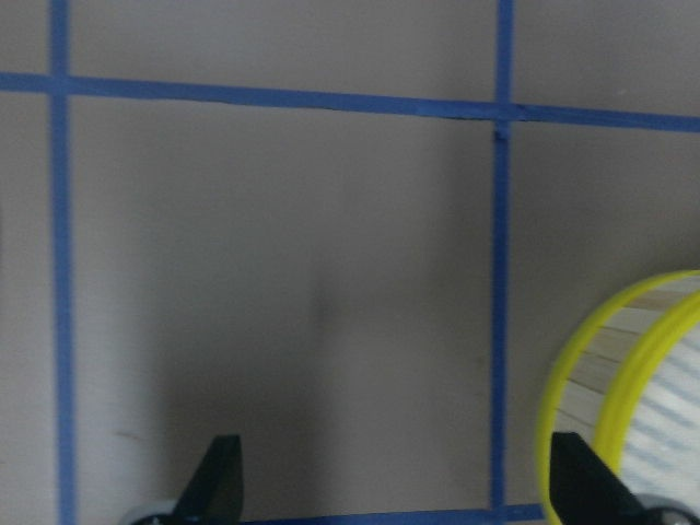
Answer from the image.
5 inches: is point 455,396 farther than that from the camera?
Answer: yes
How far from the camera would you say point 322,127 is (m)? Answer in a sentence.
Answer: Looking through the camera, point 322,127 is about 0.284 meters away.
